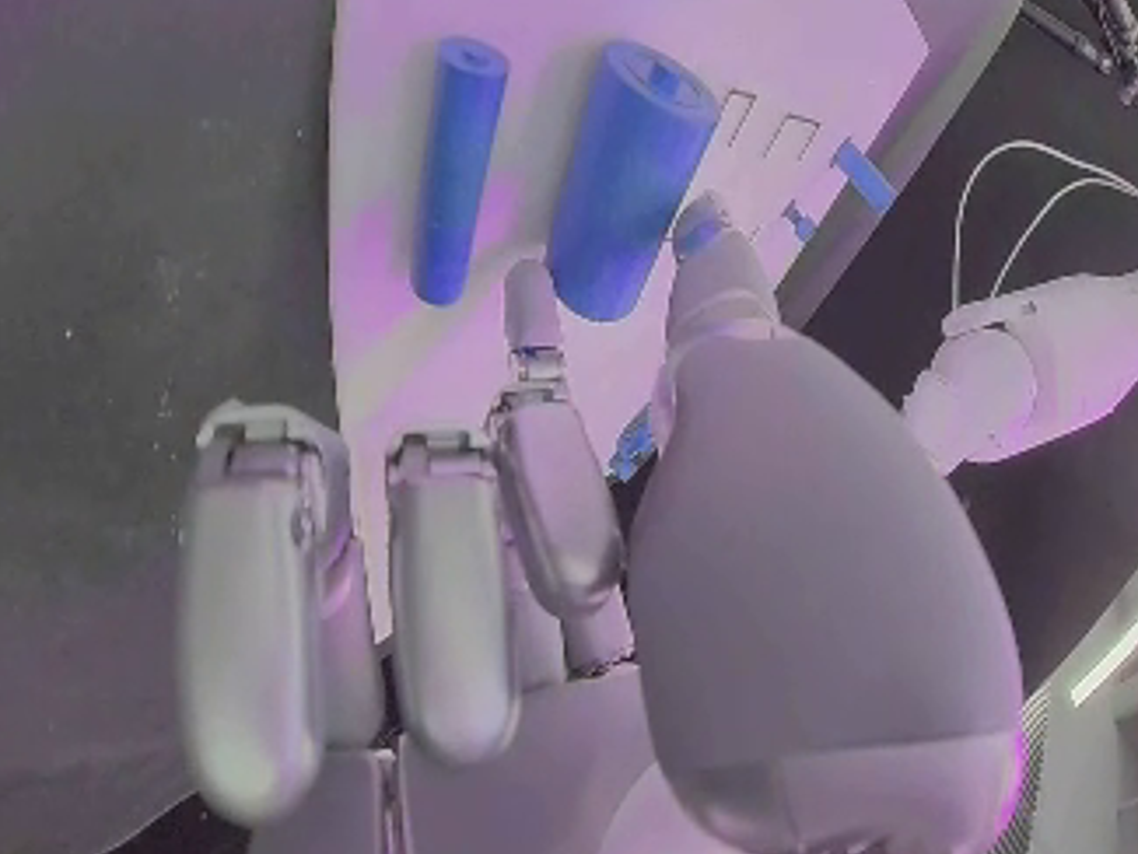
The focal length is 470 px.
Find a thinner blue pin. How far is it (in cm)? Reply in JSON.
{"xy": [460, 169], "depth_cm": 8.7}
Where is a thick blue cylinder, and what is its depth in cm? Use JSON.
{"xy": [628, 183], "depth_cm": 11.5}
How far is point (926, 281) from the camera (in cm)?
68.8
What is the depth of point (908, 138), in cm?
44.6
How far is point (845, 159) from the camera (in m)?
0.26
